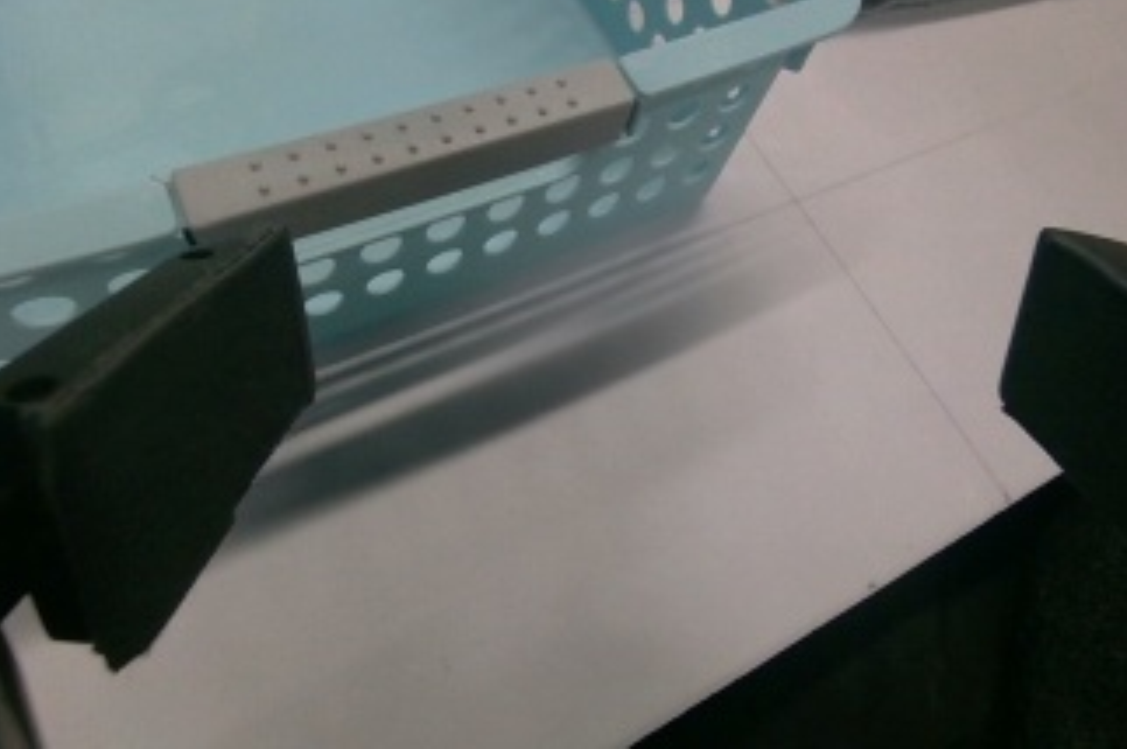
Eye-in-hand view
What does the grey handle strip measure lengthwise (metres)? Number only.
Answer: 0.079
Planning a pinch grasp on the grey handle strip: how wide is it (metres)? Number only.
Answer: 0.014
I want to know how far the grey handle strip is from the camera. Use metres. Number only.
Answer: 0.125
